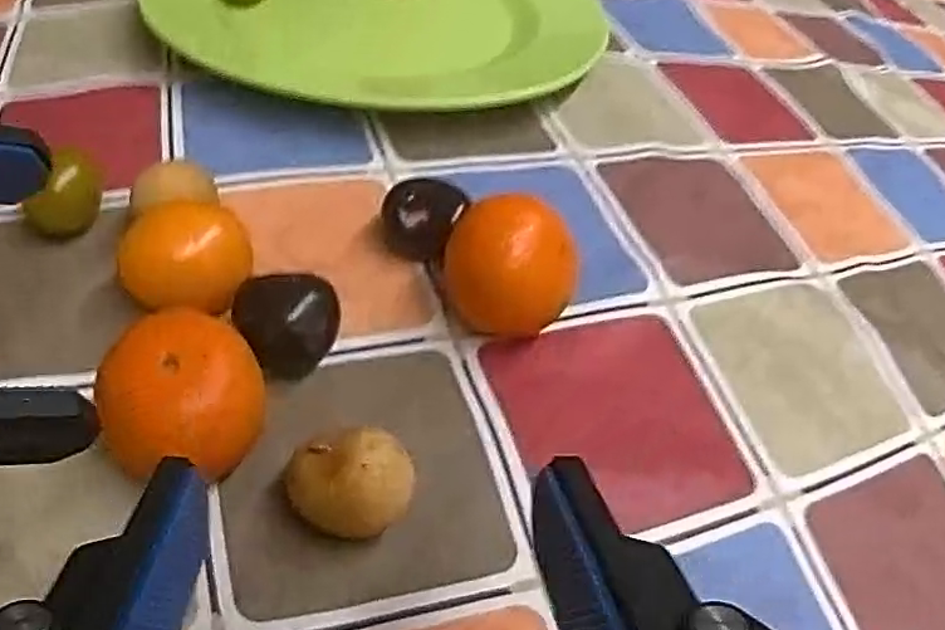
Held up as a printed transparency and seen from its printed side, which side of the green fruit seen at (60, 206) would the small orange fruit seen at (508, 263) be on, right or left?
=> Right.
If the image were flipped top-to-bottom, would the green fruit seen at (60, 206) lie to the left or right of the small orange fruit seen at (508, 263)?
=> Left.
